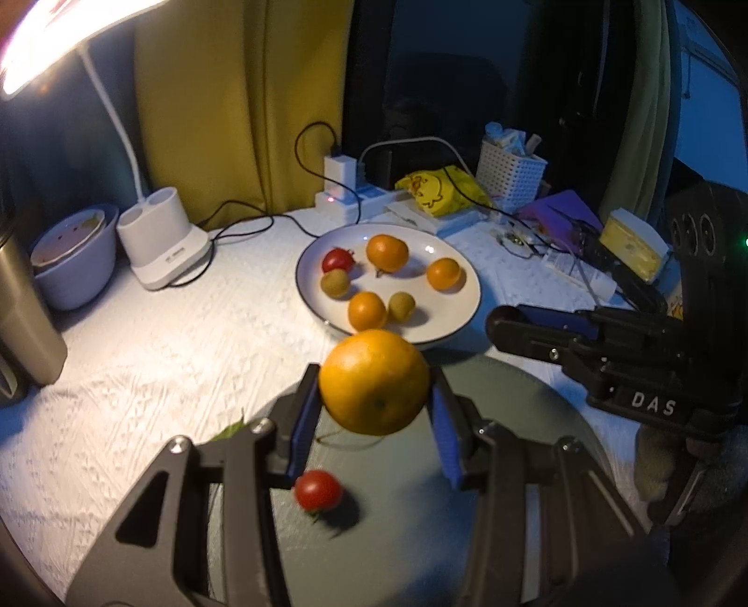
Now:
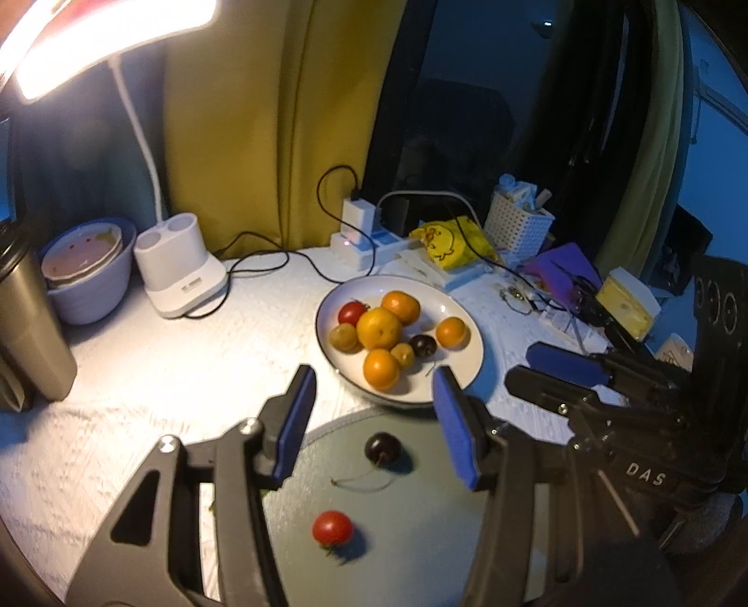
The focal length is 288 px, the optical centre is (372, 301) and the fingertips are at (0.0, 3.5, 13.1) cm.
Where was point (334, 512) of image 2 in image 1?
[318, 471]
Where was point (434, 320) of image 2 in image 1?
[424, 263]
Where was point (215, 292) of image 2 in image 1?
[198, 258]
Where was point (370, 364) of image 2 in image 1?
[354, 307]
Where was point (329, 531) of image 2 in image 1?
[314, 493]
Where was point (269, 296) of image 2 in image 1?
[253, 257]
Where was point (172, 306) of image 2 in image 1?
[156, 277]
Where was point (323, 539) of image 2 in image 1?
[308, 503]
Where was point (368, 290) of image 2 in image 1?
[352, 237]
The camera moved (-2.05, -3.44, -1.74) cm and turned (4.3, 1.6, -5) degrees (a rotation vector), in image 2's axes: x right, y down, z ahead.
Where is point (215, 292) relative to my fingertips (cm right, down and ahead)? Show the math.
Match in image 1: (198, 258)
Lens distortion: too large to triangulate
Depth by eye ≈ 30.1 cm
Right of the camera ≈ -18.4 cm
Down from the camera ≈ -1.1 cm
From the fingertips = (right, down, depth) - fingertips = (-18.4, -1.1, 30.1) - (0.0, 3.5, 13.1) = (-18.4, -4.6, 17.0) cm
Would closing now pinch that exact spot? no
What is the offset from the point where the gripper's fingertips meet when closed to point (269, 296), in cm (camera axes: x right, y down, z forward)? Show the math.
Match in image 1: (253, 257)
Lens distortion: too large to triangulate
Depth by eye ≈ 33.1 cm
Right of the camera ≈ -12.3 cm
Down from the camera ≈ -0.7 cm
From the fingertips = (right, down, depth) - fingertips = (-12.3, -0.7, 33.1) - (0.0, 3.5, 13.1) = (-12.3, -4.2, 20.0) cm
Would closing now pinch that exact spot? no
